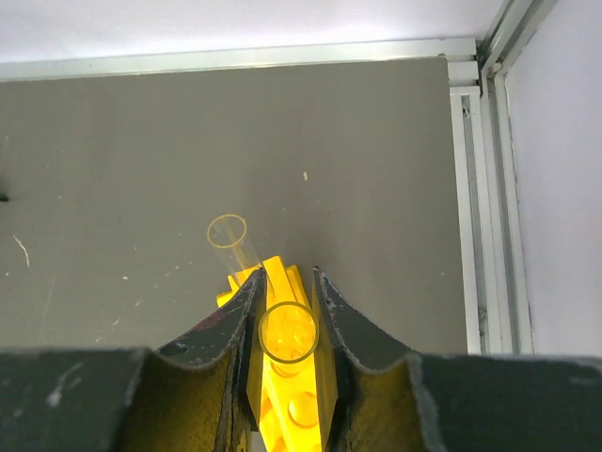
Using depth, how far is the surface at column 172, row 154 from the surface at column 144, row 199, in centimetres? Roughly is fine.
5 cm

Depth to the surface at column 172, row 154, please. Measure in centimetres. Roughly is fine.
38 cm

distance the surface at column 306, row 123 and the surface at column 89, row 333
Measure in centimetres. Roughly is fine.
29 cm

